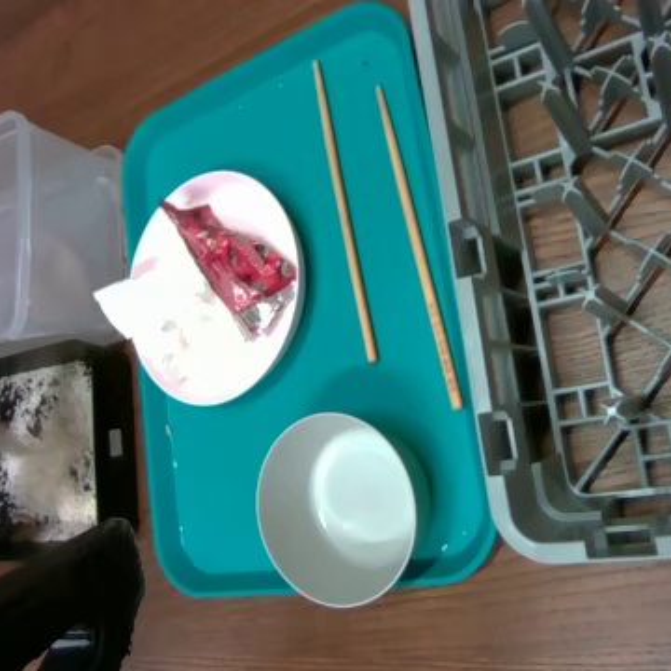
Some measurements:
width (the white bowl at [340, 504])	10.6 cm.
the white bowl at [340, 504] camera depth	42.6 cm.
